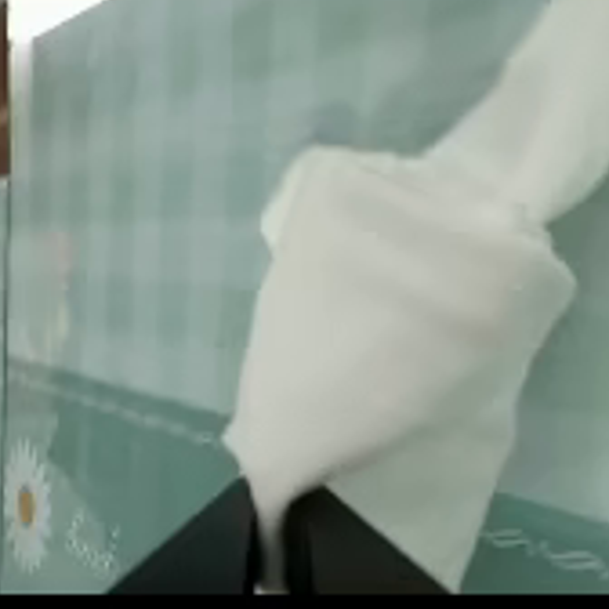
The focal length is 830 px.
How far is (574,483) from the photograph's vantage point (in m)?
0.34

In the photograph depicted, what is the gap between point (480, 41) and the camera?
0.36 meters

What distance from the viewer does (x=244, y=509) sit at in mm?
169

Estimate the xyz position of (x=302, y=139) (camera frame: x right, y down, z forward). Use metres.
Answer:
(-0.001, -0.089, 0.453)

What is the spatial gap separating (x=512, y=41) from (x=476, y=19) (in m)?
0.02

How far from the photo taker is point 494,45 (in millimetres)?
354

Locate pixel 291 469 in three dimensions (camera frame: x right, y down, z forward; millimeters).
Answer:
(-3, 35, 174)

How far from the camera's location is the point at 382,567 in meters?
0.14

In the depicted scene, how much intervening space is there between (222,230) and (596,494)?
0.27 meters

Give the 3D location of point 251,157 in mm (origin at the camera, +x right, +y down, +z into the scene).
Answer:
(-31, -86, 488)

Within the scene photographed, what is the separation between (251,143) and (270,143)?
0.057ft

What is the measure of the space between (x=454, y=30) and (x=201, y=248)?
223 millimetres

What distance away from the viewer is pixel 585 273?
326 millimetres

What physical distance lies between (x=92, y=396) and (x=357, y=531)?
0.53m

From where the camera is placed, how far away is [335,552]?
0.485 feet

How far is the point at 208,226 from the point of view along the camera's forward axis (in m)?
0.53

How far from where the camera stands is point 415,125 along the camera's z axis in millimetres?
388
